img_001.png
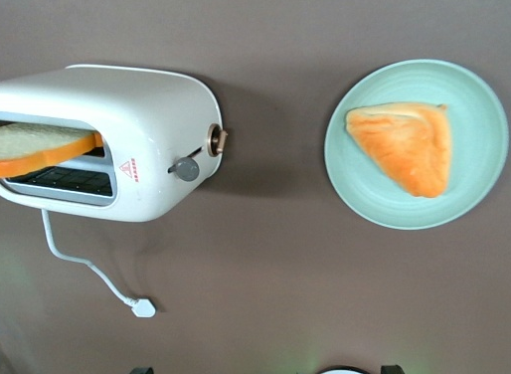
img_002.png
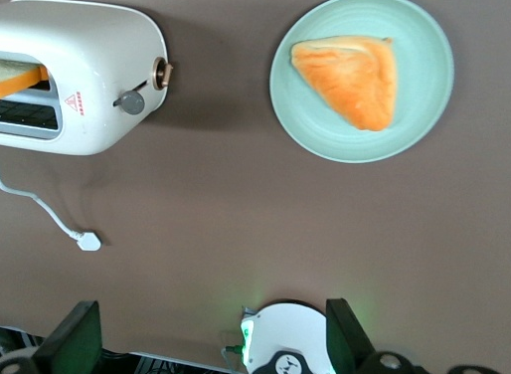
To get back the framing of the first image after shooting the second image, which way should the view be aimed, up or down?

up

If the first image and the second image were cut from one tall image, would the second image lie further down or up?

down

